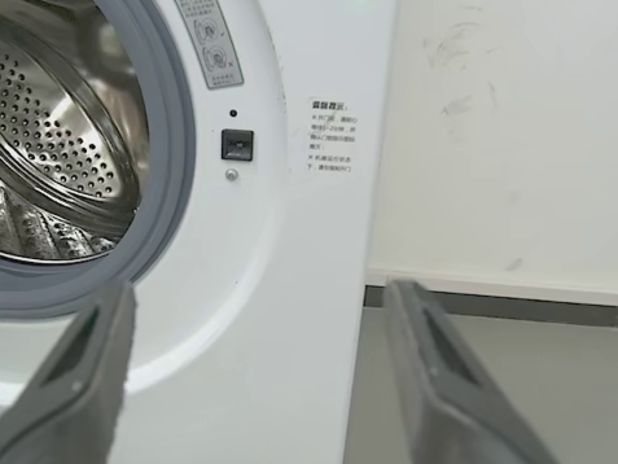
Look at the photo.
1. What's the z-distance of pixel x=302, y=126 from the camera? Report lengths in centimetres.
42.2 centimetres or so.
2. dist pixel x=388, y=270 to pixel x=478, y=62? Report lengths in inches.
That's roughly 14.3 inches.
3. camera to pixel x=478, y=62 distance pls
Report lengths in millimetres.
About 985 millimetres.
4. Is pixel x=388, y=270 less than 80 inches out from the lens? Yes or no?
yes
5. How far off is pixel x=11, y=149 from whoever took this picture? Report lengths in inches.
Roughly 33.9 inches from the viewpoint.
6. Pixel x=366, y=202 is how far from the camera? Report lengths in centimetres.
The depth is 44.1 centimetres.
